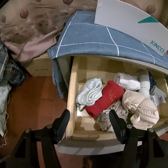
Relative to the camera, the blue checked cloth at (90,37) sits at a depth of 178 millimetres.
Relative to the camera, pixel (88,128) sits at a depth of 223 millimetres.
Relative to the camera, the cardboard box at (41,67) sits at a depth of 532 millimetres.
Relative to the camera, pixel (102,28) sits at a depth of 206 millimetres.
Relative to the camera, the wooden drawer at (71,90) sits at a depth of 194 millimetres.
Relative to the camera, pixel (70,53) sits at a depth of 151 millimetres.
